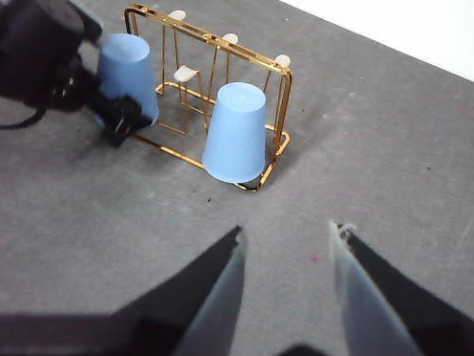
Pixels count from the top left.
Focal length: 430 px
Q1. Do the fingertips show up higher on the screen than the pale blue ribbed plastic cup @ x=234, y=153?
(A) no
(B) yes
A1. A

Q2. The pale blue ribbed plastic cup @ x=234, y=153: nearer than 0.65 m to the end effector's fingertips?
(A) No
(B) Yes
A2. B

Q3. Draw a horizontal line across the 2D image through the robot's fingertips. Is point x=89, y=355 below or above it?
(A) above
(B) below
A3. B

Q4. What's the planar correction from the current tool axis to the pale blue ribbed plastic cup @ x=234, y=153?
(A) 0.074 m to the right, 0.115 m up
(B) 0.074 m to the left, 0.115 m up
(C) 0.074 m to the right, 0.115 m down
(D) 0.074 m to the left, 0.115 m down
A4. D

